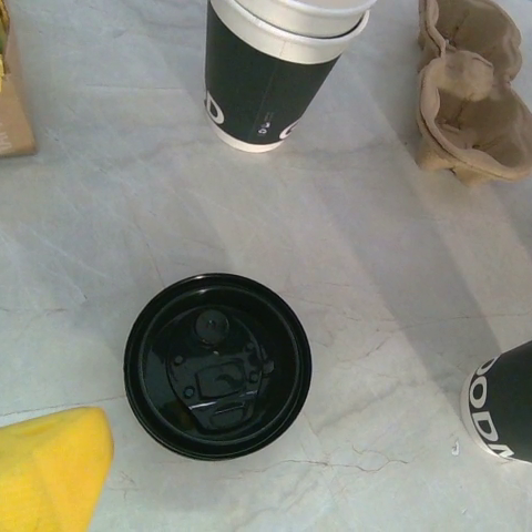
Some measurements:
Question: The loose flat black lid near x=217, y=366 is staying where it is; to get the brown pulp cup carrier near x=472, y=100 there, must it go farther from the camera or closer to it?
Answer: closer

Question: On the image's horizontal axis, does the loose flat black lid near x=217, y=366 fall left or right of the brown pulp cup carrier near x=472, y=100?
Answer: left

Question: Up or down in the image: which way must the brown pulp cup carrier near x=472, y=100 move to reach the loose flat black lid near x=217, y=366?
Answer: down

